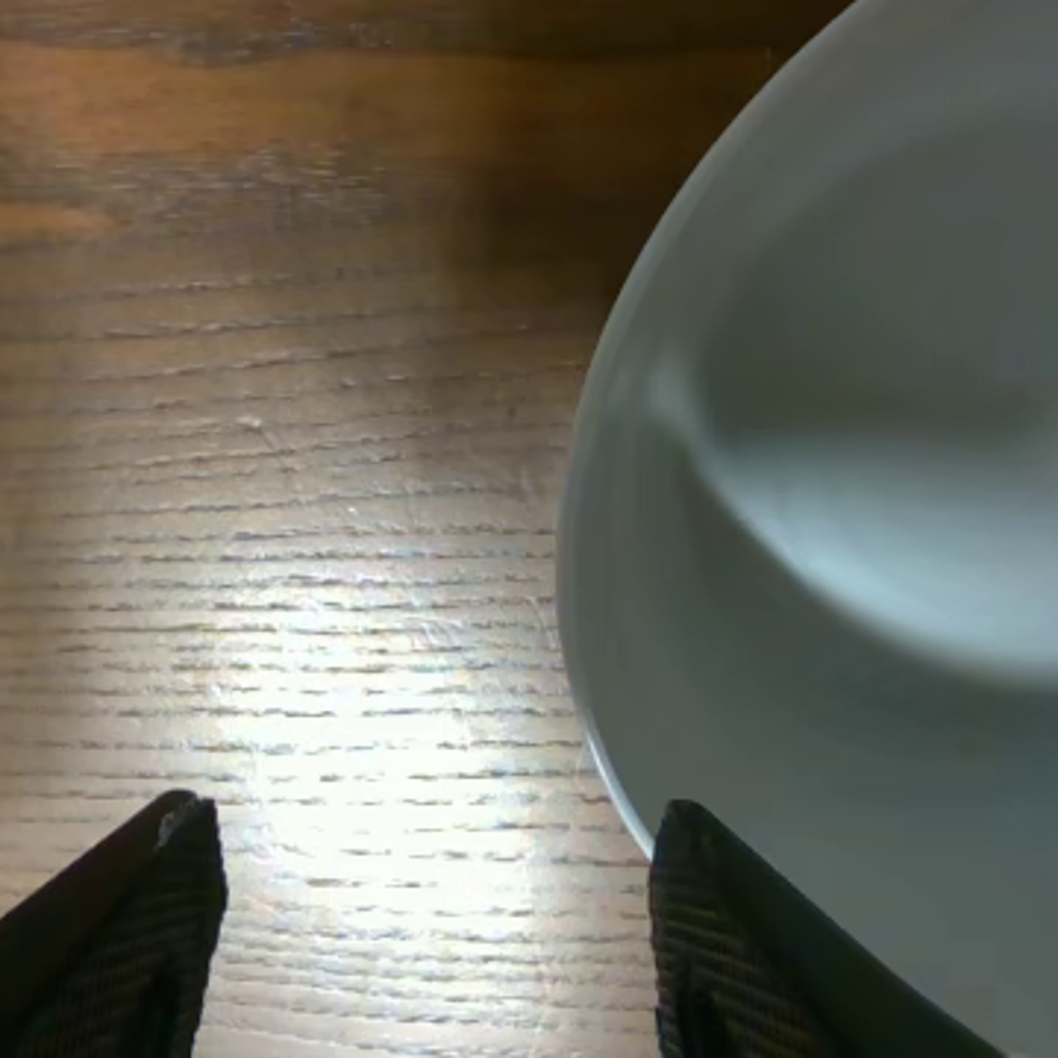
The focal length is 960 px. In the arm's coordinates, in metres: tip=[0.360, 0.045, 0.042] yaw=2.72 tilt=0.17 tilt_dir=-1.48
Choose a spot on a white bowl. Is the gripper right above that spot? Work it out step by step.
White bowl: pixel (971, 501)
Spot straight below the gripper: (453, 651)
Offset right in the image ≈ 0.071 m
Offset up in the image ≈ 0.027 m
Image right, in the arm's axes = (cos(yaw), sin(yaw)) = (cos(2.72), sin(2.72)) = (-0.912, 0.409)
Image up, in the arm's axes = (-sin(yaw), cos(yaw)) = (-0.409, -0.912)
Move = offset right * image right + offset up * image up = 0.071 * (-0.912, 0.409) + 0.027 * (-0.409, -0.912) = (-0.076, 0.004) m
Target = tip + move = (0.360, 0.045) + (-0.076, 0.004) = (0.284, 0.049) m
Distance to move = sqrt((-0.076)^2 + 0.004^2) = 0.076 m
Lined up (within 0.02 m)? 0.076 >= 0.02, so no
